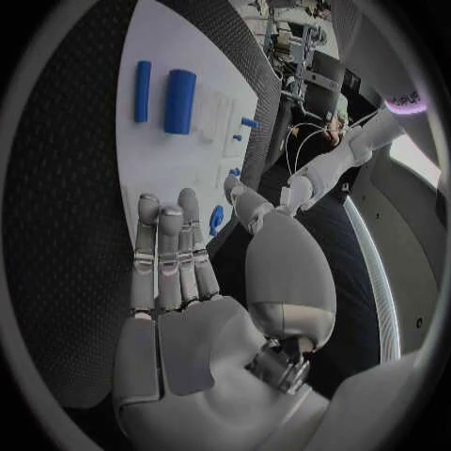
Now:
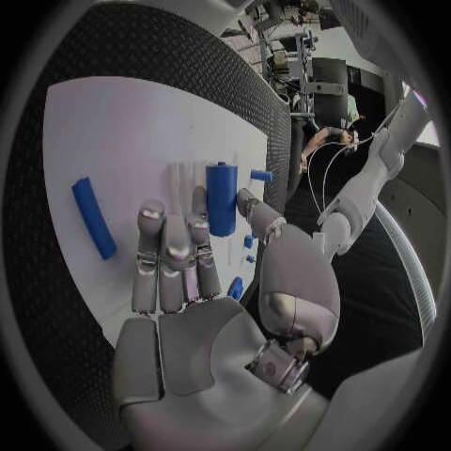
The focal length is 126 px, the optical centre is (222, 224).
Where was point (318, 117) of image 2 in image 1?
[307, 103]
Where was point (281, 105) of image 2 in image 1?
[273, 78]
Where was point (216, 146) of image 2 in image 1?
[223, 87]
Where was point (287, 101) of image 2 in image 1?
[280, 78]
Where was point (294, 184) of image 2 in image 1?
[274, 156]
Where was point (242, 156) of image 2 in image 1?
[238, 104]
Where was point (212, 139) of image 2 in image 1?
[222, 82]
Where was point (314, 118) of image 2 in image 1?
[303, 103]
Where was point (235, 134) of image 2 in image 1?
[235, 86]
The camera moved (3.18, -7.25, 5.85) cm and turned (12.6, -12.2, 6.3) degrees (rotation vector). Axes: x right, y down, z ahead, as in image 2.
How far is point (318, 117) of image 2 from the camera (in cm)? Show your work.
Match in image 1: (307, 103)
Lens distortion: too large to triangulate
Depth ≈ 76.3 cm
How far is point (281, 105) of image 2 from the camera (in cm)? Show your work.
Match in image 1: (273, 78)
Lens distortion: too large to triangulate
Depth ≈ 35.3 cm
